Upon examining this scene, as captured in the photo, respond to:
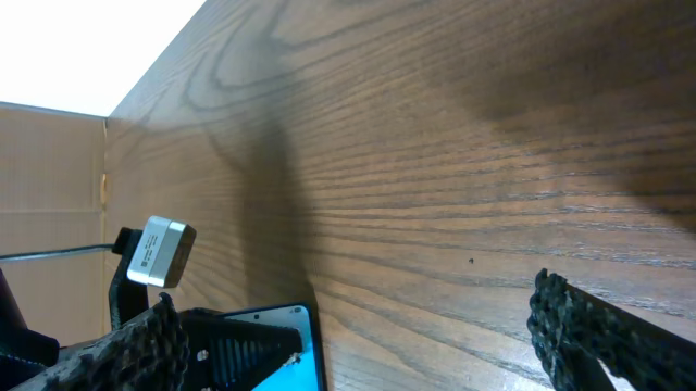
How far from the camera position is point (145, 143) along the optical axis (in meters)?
0.58

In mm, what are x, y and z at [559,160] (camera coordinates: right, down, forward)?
(87, -14, 142)

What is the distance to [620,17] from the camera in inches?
5.08

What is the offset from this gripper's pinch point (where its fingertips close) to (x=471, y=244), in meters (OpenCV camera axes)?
(0.061, -0.010, 0.074)

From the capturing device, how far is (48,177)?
0.75 metres

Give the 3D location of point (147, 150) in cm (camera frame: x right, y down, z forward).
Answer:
(-32.1, -7.1, 57.1)

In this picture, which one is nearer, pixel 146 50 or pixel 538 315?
pixel 538 315

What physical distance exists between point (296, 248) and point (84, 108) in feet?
2.54

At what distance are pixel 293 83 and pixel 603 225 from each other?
0.737ft

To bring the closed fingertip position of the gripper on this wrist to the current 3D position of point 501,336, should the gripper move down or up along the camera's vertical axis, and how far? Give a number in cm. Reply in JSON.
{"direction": "down", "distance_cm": 2.9}

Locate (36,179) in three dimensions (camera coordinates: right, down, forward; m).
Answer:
(-0.654, -0.030, 0.741)

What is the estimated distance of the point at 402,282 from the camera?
197mm

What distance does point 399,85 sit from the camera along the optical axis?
202 millimetres

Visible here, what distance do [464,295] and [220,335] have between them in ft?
0.49

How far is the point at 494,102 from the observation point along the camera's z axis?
0.533 ft

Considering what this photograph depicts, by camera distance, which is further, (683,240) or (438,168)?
(438,168)

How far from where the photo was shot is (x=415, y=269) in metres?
0.19

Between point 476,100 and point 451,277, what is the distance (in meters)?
0.09

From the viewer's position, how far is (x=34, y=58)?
1.796 ft

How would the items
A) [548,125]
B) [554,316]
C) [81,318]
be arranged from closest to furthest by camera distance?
[554,316], [548,125], [81,318]

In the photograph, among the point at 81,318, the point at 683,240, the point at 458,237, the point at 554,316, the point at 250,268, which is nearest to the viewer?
the point at 554,316

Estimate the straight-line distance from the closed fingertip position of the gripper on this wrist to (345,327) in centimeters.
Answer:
14.4

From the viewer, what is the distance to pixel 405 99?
200mm

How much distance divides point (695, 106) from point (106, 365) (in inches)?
7.05

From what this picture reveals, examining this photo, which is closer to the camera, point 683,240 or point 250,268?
point 683,240

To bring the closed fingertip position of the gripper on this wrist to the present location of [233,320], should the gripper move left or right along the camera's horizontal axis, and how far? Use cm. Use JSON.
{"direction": "left", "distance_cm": 7.2}
